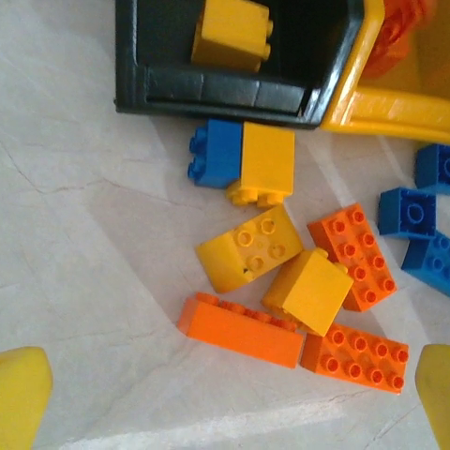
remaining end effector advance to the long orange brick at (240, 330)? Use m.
0.082
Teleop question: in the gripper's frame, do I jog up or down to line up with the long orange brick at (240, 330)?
down
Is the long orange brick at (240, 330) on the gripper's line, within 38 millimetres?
nope
